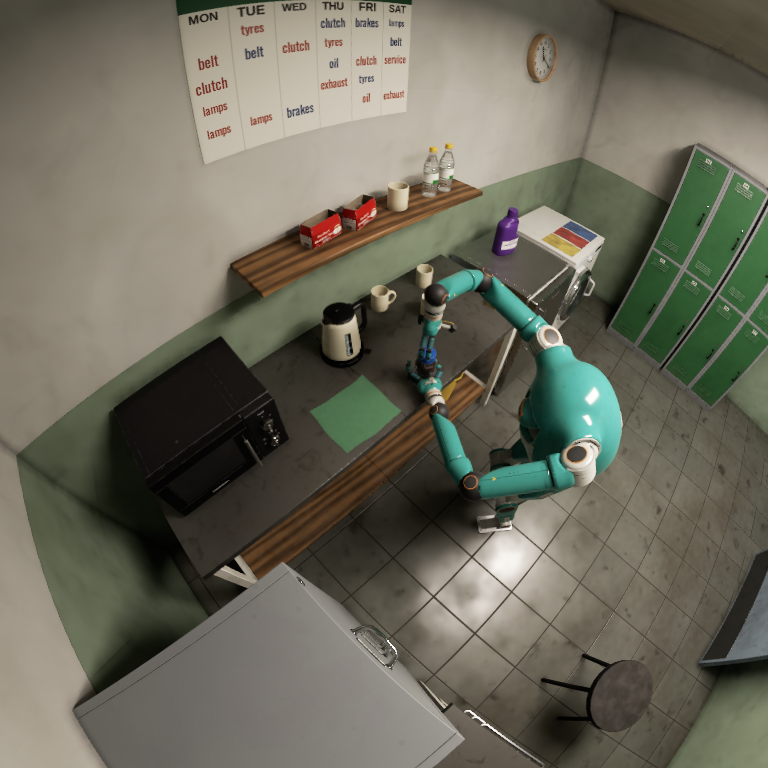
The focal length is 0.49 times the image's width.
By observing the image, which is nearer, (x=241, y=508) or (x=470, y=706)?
(x=241, y=508)

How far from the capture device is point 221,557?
1.022m

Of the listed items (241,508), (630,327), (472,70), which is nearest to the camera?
(241,508)

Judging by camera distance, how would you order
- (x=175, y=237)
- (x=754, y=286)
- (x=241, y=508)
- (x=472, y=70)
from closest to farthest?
(x=175, y=237) → (x=241, y=508) → (x=472, y=70) → (x=754, y=286)

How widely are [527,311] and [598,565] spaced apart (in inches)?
62.73

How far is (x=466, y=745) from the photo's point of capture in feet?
2.389

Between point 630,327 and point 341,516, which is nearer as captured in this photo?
point 341,516

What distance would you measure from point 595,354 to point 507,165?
1691 mm

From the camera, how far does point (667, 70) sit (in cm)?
148.4

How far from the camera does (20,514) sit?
2.192 feet

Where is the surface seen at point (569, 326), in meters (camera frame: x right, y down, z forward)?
(1.587, -0.492, 2.931)

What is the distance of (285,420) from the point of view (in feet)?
4.379

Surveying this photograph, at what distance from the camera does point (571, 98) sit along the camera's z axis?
1853mm

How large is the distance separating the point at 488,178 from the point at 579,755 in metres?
3.230

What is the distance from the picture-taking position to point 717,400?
2.286 meters

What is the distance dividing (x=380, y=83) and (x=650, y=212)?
8.602ft

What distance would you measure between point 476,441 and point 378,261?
1252 millimetres

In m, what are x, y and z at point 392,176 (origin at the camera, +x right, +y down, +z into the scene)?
(0.034, -0.840, 1.366)

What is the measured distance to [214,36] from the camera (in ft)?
1.903

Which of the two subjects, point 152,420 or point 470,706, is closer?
point 152,420

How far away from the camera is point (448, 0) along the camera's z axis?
0.870 metres

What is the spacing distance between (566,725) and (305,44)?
3.027 m

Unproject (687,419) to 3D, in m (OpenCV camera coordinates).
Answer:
(2.483, 0.290, 2.373)
